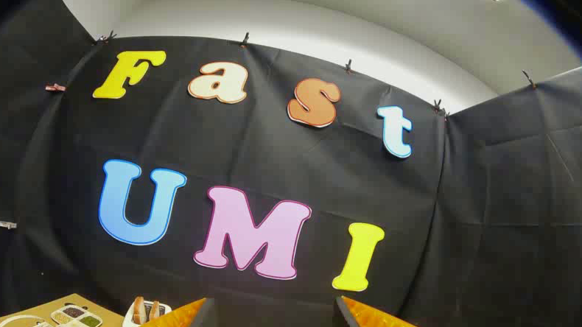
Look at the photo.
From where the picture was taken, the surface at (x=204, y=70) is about 83.1 cm away.
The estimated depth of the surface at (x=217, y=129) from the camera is 77.9 cm.
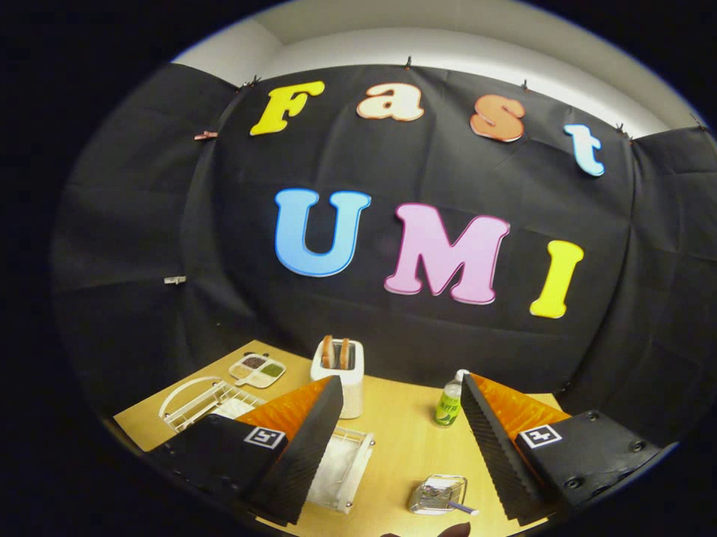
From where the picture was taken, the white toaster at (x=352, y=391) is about 46.5 cm away.
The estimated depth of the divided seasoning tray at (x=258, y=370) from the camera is 64.7 cm.
